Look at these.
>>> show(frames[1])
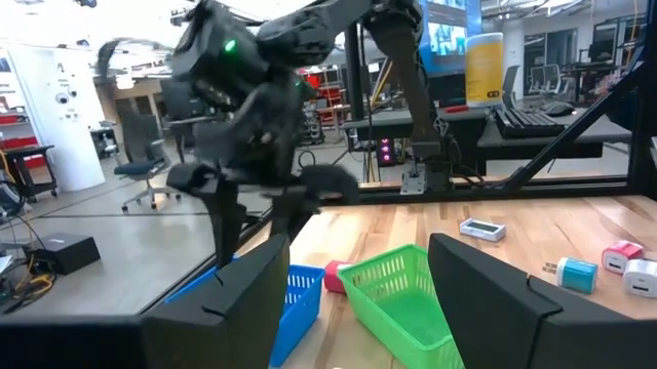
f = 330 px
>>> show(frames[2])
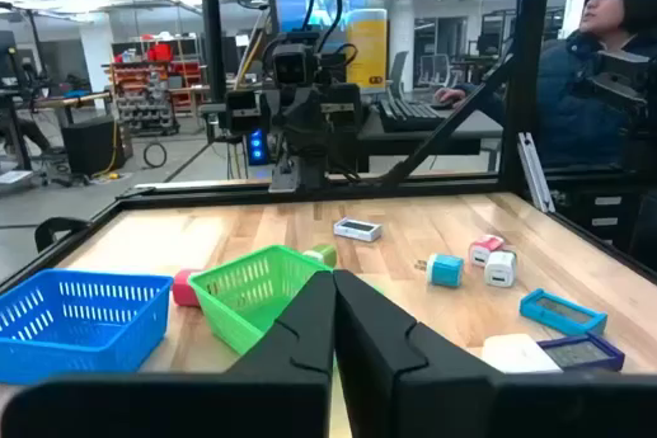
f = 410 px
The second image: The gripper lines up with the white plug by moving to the right.
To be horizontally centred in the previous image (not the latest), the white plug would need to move left.
